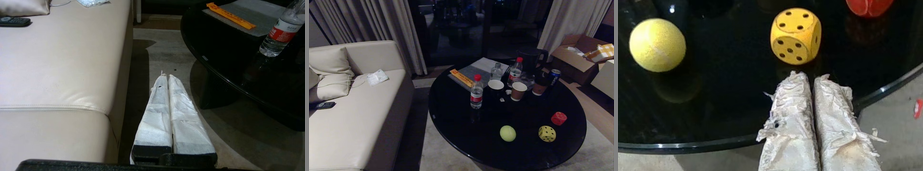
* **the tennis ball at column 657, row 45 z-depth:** 14.5 inches
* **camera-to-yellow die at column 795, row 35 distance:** 13.8 inches
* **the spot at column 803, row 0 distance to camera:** 18.4 inches
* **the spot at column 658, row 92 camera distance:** 15.4 inches
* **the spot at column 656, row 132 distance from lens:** 13.9 inches
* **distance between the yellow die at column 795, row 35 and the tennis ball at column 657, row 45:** 6.2 inches
